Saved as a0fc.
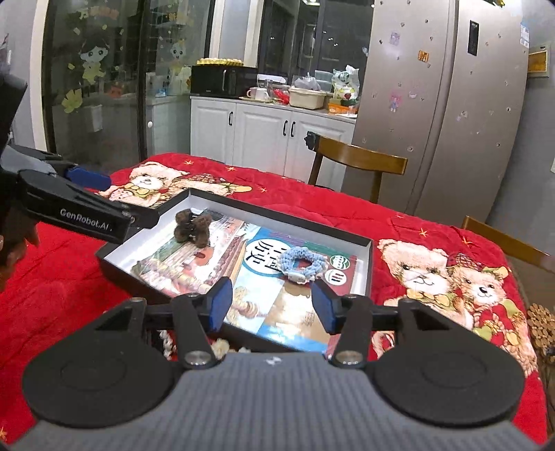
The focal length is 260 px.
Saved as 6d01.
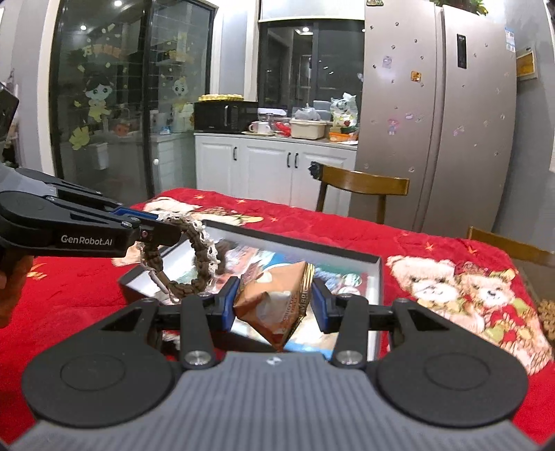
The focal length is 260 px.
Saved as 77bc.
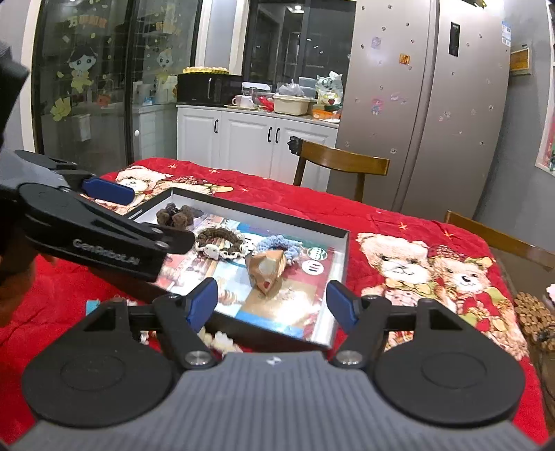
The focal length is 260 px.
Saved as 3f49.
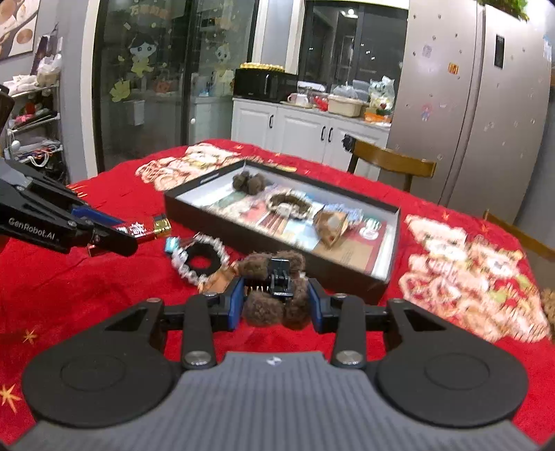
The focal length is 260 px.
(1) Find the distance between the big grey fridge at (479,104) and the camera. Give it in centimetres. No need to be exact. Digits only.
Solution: 92
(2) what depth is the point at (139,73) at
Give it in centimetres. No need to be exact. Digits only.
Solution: 133
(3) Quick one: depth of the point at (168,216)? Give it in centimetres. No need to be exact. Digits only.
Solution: 37
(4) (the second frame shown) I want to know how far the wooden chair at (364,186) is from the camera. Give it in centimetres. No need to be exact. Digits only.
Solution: 109
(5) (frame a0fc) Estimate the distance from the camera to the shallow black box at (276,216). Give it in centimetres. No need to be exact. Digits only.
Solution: 40
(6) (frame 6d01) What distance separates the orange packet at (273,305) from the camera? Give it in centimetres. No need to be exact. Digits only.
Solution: 12
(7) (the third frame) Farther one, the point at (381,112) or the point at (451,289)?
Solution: point at (381,112)
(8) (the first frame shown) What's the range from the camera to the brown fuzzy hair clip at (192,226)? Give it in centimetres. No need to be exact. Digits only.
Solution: 35
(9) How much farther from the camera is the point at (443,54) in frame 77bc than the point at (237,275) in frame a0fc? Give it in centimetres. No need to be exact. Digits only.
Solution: 57
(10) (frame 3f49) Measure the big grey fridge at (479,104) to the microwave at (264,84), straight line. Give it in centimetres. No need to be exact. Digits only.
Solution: 156
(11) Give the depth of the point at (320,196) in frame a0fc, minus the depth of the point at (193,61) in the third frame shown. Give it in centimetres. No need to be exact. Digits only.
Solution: -143
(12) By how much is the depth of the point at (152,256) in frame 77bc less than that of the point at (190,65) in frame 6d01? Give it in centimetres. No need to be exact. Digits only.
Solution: 177
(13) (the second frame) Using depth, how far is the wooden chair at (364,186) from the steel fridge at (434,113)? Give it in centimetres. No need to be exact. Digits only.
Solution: 58
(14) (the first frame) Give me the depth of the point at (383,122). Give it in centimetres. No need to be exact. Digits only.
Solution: 118
